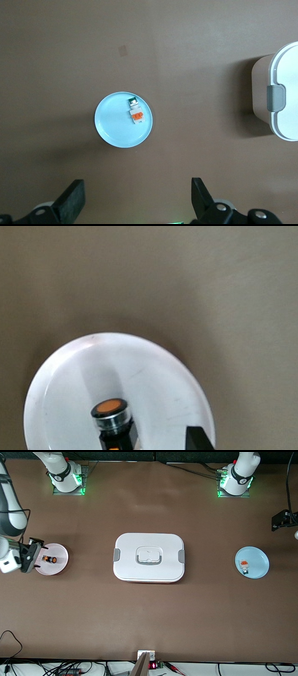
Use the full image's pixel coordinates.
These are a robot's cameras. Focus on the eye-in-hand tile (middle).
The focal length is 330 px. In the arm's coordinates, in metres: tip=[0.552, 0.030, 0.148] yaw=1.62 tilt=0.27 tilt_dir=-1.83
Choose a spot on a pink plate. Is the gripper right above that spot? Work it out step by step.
Pink plate: pixel (70, 407)
Going straight down, the gripper lands at: (142, 371)
Offset right in the picture ≈ -0.075 m
Offset up in the picture ≈ -0.039 m
Picture right, in the arm's axes = (cos(yaw), sin(yaw)) = (cos(1.62), sin(1.62)) = (-0.049, 0.999)
Picture up, in the arm's axes = (-sin(yaw), cos(yaw)) = (-0.999, -0.049)
Move = offset right × picture right + offset up × picture up = -0.075 × (-0.049, 0.999) + (-0.039) × (-0.999, -0.049) = (0.043, -0.073) m
Target = tip + move = (0.552, 0.030) + (0.043, -0.073) = (0.595, -0.043) m
Distance to move = √(0.043² + (-0.073)²) = 0.085 m
Lined up (within 0.02 m)? 0.085 ≥ 0.02, so no
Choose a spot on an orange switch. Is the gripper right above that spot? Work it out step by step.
Orange switch: pixel (114, 436)
Going straight down, the gripper lands at: (142, 371)
Offset right in the picture ≈ -0.021 m
Offset up in the picture ≈ -0.053 m
Picture right, in the arm's axes = (cos(yaw), sin(yaw)) = (cos(1.62), sin(1.62)) = (-0.049, 0.999)
Picture up, in the arm's axes = (-sin(yaw), cos(yaw)) = (-0.999, -0.049)
Move = offset right × picture right + offset up × picture up = -0.021 × (-0.049, 0.999) + (-0.053) × (-0.999, -0.049) = (0.054, -0.018) m
Target = tip + move = (0.552, 0.030) + (0.054, -0.018) = (0.606, 0.012) m
Distance to move = √(0.054² + (-0.018)²) = 0.057 m
Lined up (within 0.02 m)? 0.057 ≥ 0.02, so no
